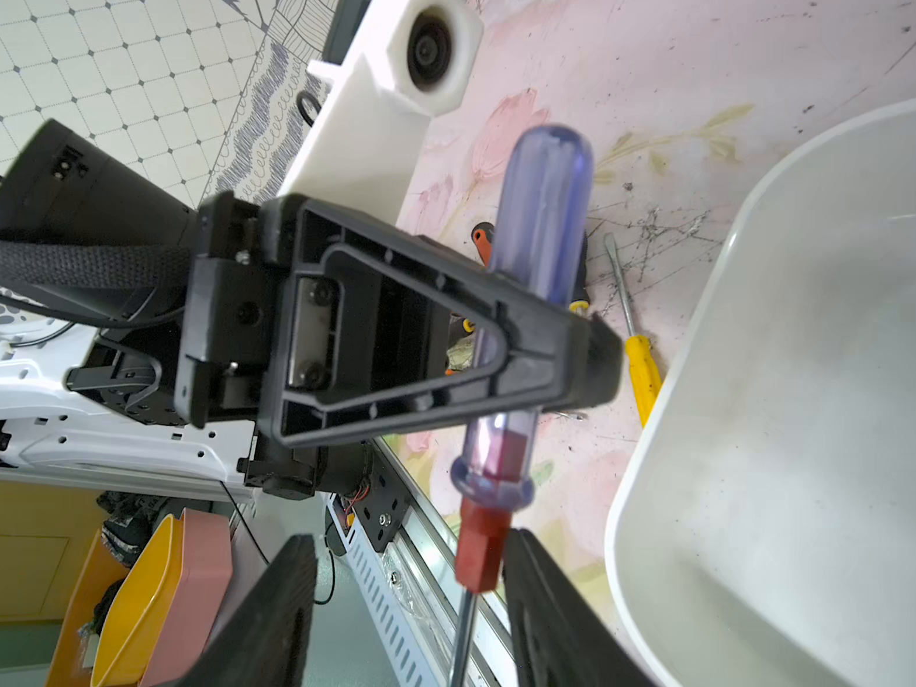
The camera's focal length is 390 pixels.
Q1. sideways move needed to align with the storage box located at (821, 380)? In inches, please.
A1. right by 8.3

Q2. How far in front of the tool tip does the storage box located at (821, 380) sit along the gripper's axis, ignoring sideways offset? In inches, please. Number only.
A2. 4.2

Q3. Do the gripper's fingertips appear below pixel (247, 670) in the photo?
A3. no

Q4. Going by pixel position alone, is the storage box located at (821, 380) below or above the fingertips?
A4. above

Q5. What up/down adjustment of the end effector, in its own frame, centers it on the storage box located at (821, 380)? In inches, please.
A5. down by 1.0

